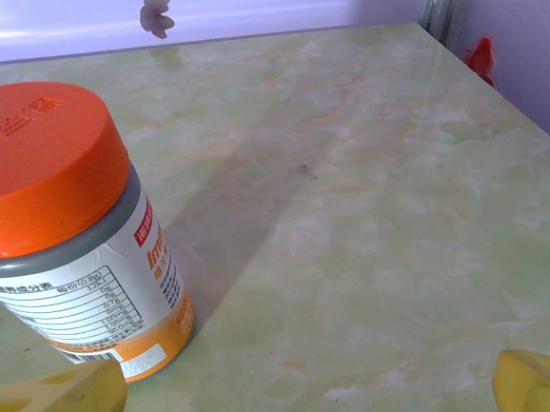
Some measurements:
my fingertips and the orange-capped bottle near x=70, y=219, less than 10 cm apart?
yes
